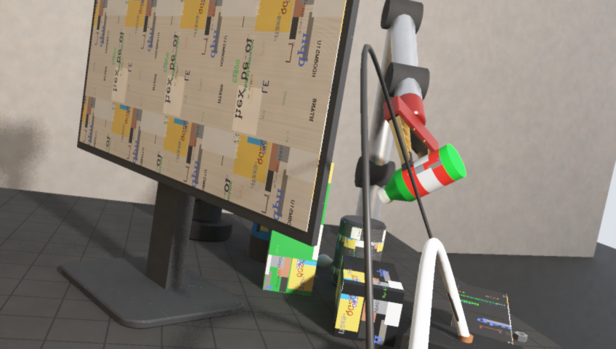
[INFO] nearer to lens (the box seen at x=355, y=305 / the bulb seen at x=324, y=261): box
[INFO] the bottle seen at x=425, y=175 observed depth (cm): 91.6
[INFO] the surface at x=98, y=116 observed depth (cm): 89.0
[INFO] deeper object, the surface at x=124, y=163 vs the surface at x=358, y=206: surface at x=358, y=206
